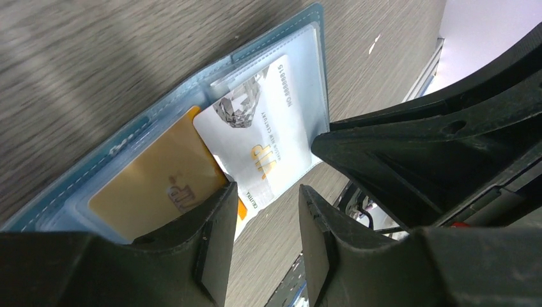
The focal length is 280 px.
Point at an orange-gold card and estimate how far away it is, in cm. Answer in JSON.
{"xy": [172, 177], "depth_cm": 11.4}
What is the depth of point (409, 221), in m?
0.15
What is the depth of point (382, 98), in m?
0.34
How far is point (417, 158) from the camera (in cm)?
14.0
